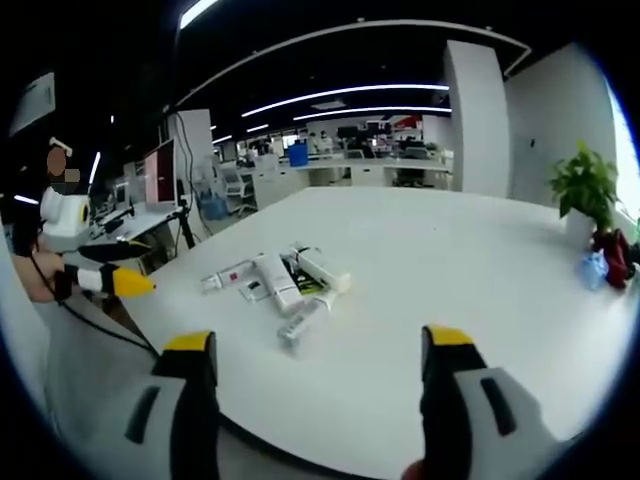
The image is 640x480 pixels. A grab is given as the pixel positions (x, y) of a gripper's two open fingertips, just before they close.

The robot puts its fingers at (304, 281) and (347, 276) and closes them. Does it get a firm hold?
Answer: Yes

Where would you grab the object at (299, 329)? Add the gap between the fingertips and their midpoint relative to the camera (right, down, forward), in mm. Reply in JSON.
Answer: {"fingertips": [[314, 287], [355, 283]], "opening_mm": 73, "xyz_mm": [30, 82, 360]}

